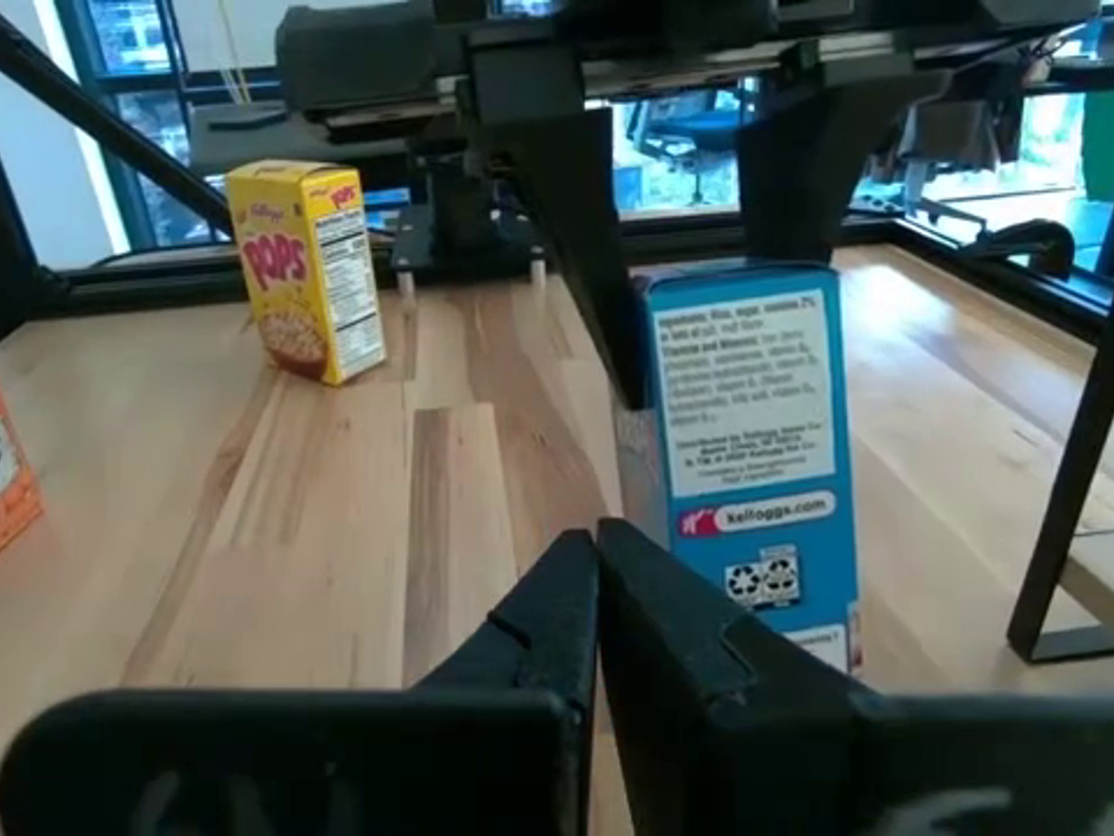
Q: From the image, estimate how long the yellow box really is. (in mm)
A: 128
Q: In three-dimensional space, how far apart are the yellow box at (293, 198) and the blue carton at (736, 484)? (in mm)
A: 327
Q: depth check: the blue carton vs the yellow box, which is farther
A: yellow box
